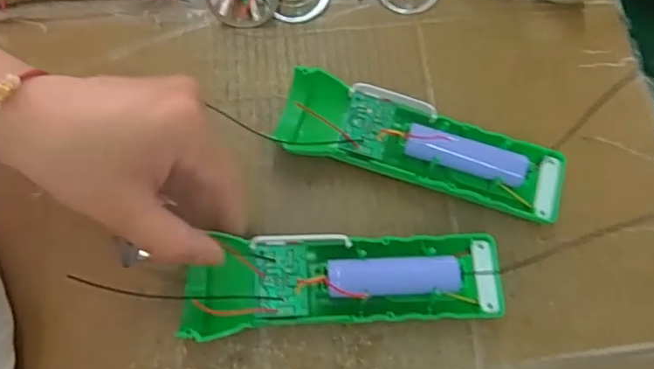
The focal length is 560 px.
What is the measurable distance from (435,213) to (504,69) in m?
0.105

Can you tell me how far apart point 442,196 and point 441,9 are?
5.02 inches

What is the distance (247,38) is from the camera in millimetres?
352

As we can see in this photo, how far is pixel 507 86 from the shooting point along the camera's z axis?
13.28 inches

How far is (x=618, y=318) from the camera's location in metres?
0.287

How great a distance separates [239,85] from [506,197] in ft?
0.562

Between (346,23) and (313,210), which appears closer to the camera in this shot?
(313,210)

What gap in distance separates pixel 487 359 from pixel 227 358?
13.2 centimetres

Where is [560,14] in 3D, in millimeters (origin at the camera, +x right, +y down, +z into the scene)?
(150, -109, 346)

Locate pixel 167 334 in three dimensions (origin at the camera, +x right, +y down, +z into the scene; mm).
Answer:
(-82, 76, 297)

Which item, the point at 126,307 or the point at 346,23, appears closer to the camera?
the point at 126,307

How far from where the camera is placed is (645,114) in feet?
1.048

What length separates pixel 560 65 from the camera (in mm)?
336

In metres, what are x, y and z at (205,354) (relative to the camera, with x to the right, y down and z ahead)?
(-0.062, 0.086, 0.294)

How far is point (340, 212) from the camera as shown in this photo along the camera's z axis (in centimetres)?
31.8

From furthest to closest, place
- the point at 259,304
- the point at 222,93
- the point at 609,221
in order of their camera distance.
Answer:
the point at 222,93
the point at 609,221
the point at 259,304

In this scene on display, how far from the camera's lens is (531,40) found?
1.128 ft

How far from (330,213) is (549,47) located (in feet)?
0.567

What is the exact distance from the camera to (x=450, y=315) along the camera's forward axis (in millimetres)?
279

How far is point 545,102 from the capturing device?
0.332 m

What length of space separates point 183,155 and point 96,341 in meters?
0.120

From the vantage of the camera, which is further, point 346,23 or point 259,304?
point 346,23

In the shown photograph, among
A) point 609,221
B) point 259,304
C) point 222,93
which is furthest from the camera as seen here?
point 222,93
